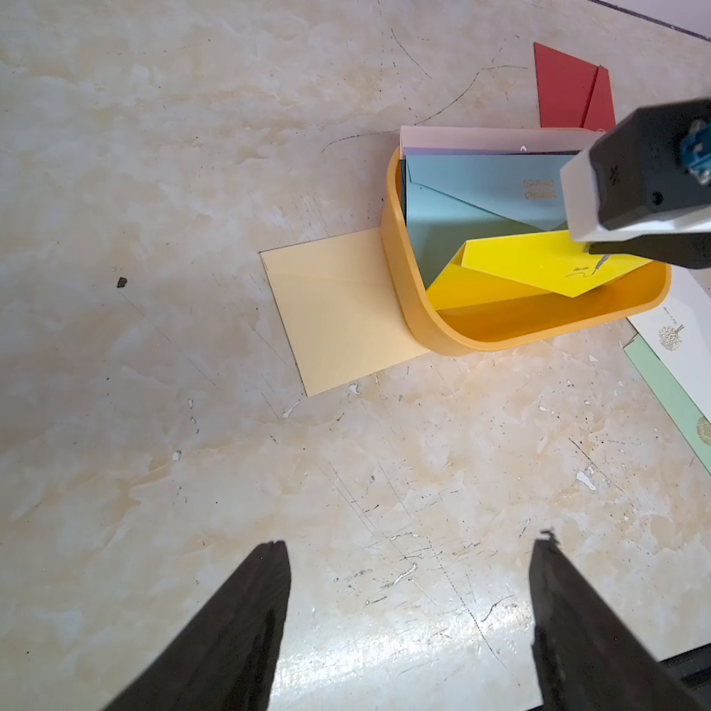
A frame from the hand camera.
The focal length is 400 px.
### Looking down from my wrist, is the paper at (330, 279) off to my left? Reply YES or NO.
YES

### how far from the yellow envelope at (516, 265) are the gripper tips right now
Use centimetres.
Around 19.7 cm, I'd say.

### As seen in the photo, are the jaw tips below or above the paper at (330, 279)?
In the photo, the jaw tips are below the paper at (330, 279).

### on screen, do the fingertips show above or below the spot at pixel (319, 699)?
The fingertips appear above the spot at pixel (319, 699) in the camera image.

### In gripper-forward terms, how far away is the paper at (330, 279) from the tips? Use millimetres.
241 mm.

